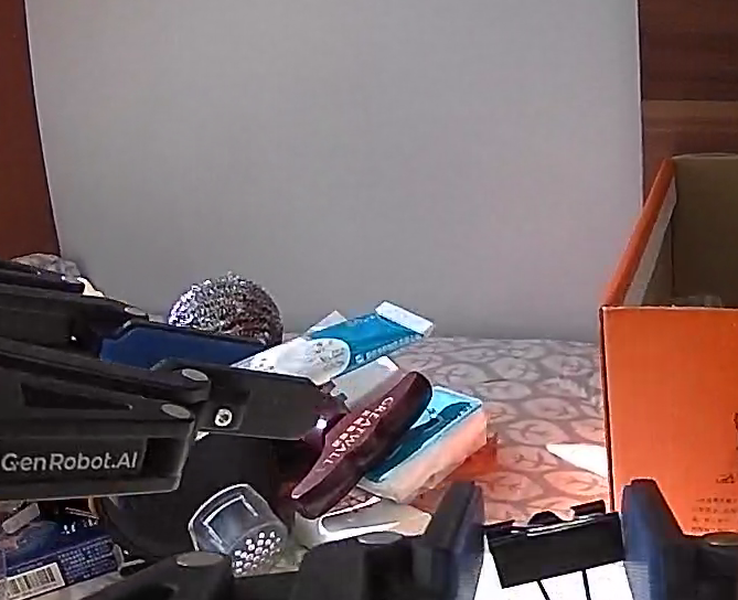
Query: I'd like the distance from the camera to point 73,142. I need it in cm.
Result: 66.2 cm
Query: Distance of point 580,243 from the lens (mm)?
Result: 485 mm
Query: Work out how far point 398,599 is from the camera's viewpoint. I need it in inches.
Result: 3.6 in
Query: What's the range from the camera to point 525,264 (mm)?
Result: 508 mm
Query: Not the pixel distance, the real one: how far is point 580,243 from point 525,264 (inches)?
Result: 1.5 in
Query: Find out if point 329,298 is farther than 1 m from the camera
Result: nope
